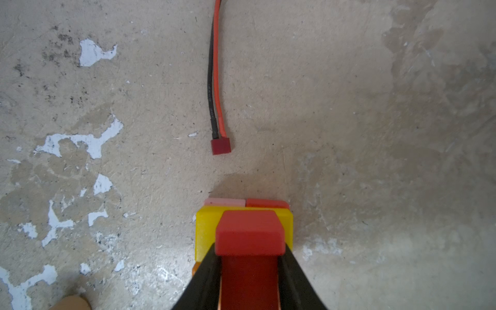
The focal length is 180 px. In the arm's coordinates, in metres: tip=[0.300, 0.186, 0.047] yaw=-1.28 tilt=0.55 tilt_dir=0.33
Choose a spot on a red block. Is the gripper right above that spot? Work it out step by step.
Red block: pixel (249, 232)
Spot straight below the gripper: (245, 253)
Offset right in the picture ~ 0.002 m
Offset up in the picture ~ 0.018 m
Picture right, in the arm's axes = (cos(yaw), sin(yaw)) = (cos(-1.28), sin(-1.28)) = (0.287, -0.958)
Picture up, in the arm's axes = (-sin(yaw), cos(yaw)) = (0.958, 0.287)
Move = offset right * picture right + offset up * picture up = 0.002 * (0.287, -0.958) + 0.018 * (0.958, 0.287) = (0.018, 0.003) m
Goal = tip + move = (0.300, 0.186) + (0.018, 0.003) = (0.318, 0.189) m
Distance to move = sqrt(0.018**2 + 0.003**2) = 0.018 m
Lined up (within 0.02 m)? 0.018 < 0.02, so yes
